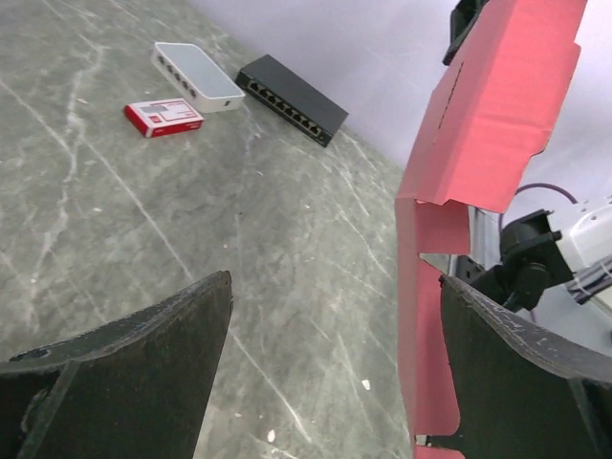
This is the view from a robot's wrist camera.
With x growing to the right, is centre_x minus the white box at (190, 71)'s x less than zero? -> no
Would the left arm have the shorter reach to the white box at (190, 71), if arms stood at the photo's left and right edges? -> yes
